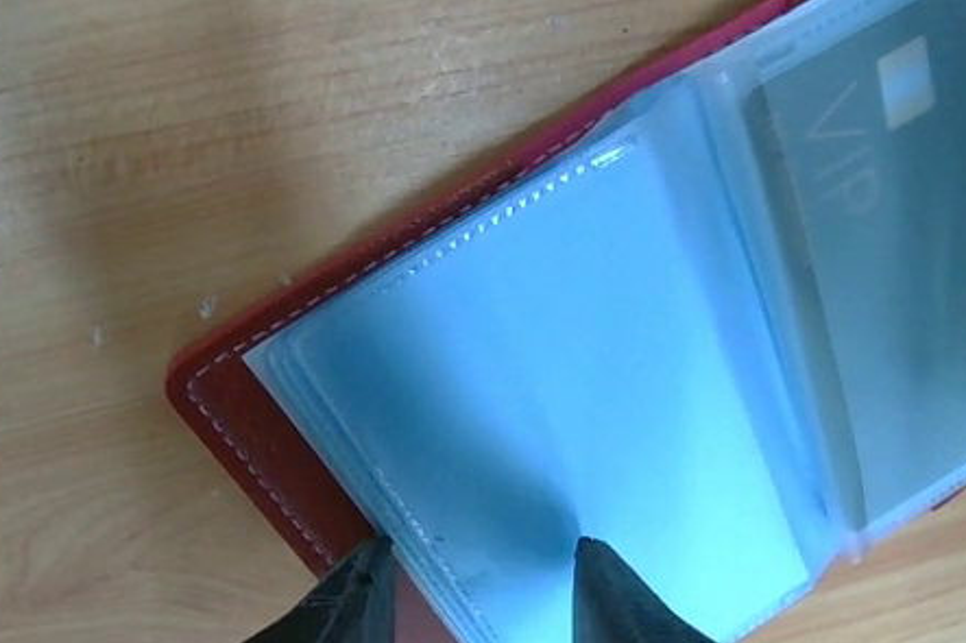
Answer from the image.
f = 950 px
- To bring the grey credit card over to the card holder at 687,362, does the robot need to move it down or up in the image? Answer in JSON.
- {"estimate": "down"}
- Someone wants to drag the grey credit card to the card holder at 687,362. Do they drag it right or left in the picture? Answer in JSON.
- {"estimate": "left"}
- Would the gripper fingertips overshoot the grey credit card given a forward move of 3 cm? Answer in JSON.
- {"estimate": false}
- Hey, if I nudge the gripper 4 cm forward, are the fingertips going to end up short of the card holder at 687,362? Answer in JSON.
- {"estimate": false}
